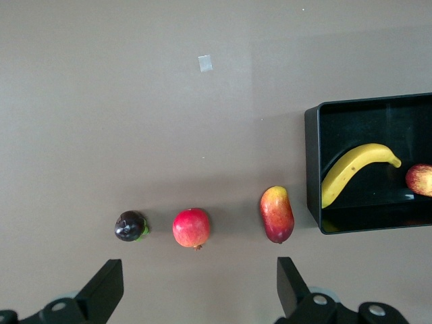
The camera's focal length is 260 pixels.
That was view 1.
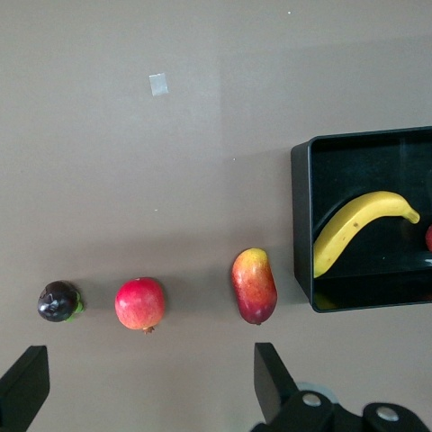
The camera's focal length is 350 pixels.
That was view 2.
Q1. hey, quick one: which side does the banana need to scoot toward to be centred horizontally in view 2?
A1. left

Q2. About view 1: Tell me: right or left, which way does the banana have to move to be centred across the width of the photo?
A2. left

